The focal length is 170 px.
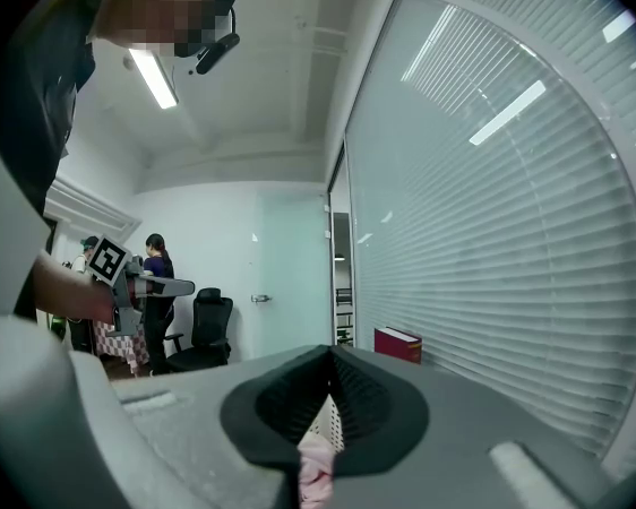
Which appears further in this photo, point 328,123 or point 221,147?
point 221,147

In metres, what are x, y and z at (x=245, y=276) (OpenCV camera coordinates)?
(-0.888, 0.263, 1.991)

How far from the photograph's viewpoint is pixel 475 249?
0.290 m

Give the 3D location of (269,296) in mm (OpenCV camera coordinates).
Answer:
(-575, 501, 1968)

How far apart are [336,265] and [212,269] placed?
1.617 meters

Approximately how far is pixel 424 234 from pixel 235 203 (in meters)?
2.300

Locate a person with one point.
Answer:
(154,295)

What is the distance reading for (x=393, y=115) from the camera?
23.19 inches

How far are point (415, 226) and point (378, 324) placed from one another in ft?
1.606

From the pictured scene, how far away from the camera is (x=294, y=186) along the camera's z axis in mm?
2260

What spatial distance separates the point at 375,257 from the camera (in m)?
0.816

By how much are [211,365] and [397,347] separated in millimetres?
1670

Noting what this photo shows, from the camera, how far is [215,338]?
65.11 inches

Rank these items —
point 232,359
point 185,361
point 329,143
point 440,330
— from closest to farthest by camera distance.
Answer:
point 440,330 → point 185,361 → point 232,359 → point 329,143

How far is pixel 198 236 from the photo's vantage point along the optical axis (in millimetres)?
2035

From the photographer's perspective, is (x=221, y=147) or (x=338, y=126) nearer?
(x=338, y=126)

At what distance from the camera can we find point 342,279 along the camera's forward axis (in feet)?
7.456

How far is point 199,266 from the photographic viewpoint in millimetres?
1969
